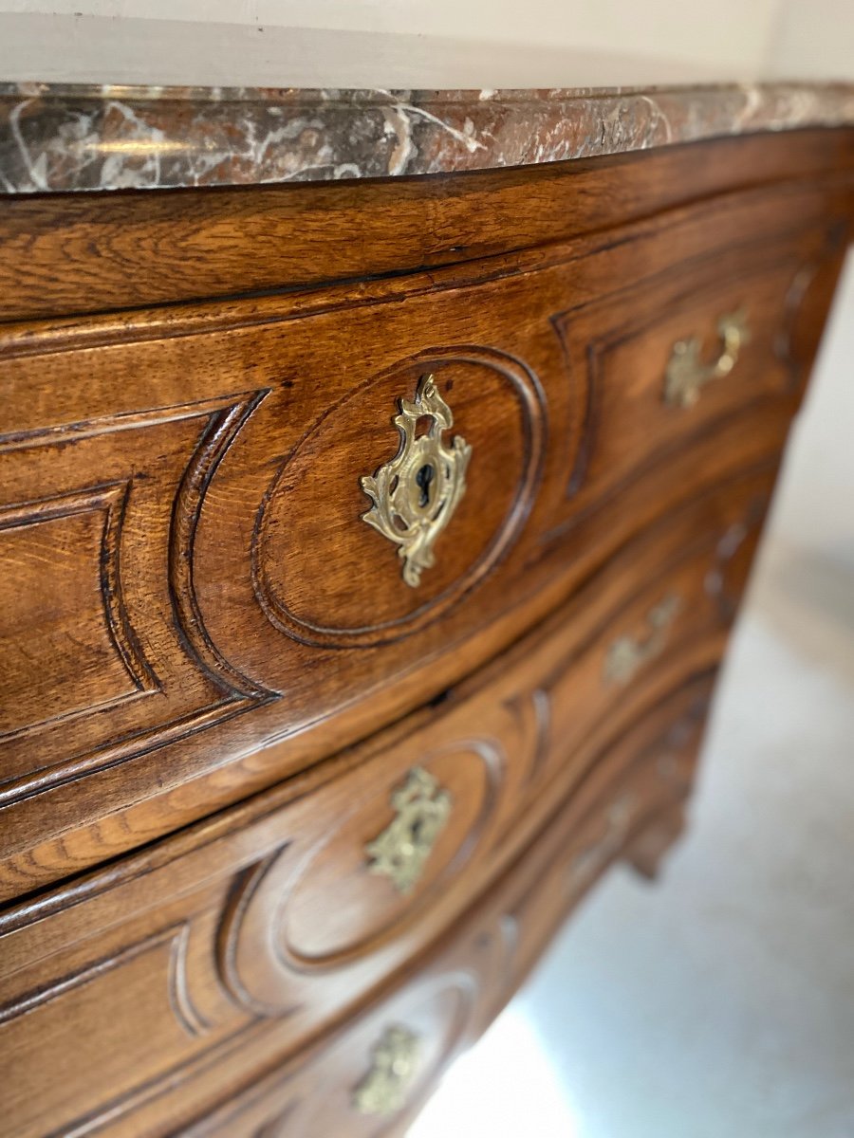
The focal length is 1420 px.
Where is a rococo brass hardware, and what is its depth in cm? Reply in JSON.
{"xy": [417, 483], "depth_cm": 73.3}
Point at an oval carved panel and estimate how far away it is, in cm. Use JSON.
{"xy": [332, 502], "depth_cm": 70.1}
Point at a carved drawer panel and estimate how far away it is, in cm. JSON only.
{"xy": [677, 362], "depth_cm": 94.2}
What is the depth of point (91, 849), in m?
0.69
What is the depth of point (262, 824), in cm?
76.9
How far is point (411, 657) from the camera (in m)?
0.82
